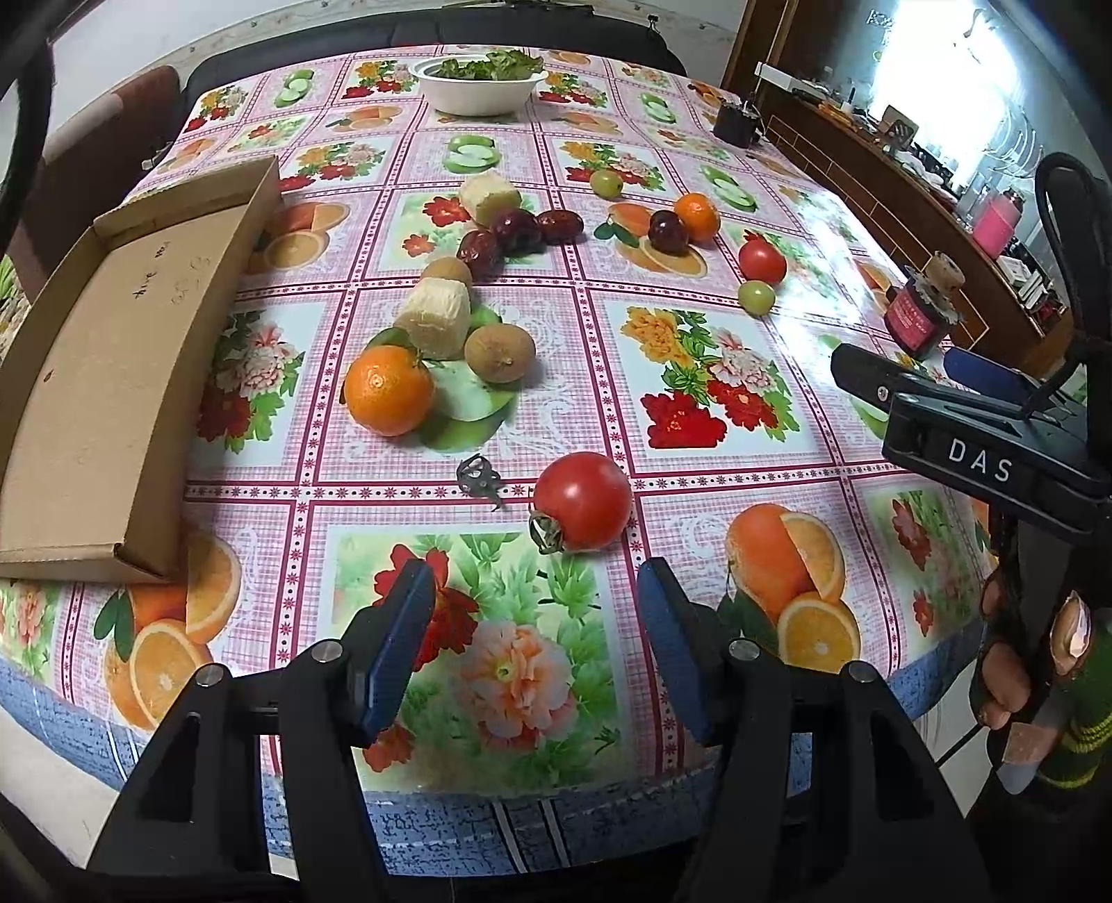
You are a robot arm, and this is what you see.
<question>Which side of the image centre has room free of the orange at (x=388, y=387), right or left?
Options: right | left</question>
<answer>right</answer>
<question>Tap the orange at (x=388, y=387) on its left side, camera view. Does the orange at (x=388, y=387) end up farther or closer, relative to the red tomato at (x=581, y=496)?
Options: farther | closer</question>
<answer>closer</answer>
